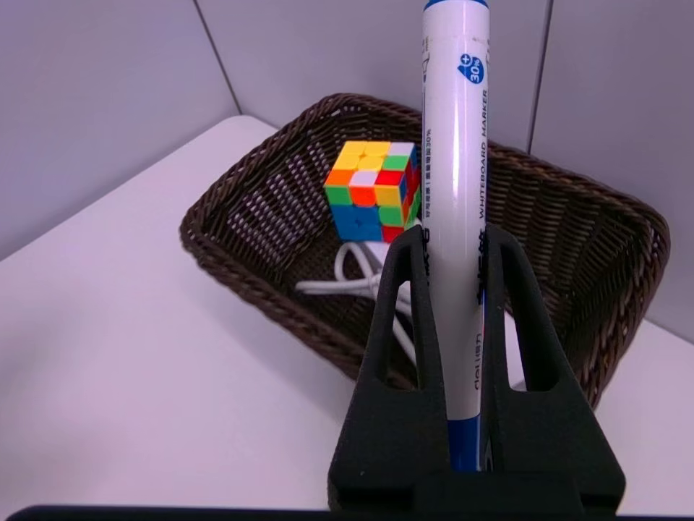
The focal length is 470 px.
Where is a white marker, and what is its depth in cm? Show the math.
Location: (455, 202)
Endpoints: (428, 235), (482, 235)
Apparent size = 482 - 428 = 54 px
Actual size ≈ 1.4 cm
Depth = focal length * actual size / apparent size = 470 * 1.4 / 54 = 12.2 cm
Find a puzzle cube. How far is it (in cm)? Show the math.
Location: (373, 189)
Endpoints: (371, 140), (371, 242)
Apparent size = 242 - 140 = 102 px
Actual size ≈ 7.7 cm
Depth = focal length * actual size / apparent size = 470 * 7.7 / 102 = 35.5 cm
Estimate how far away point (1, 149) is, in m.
0.431
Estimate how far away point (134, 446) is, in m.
0.339
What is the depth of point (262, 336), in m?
0.387
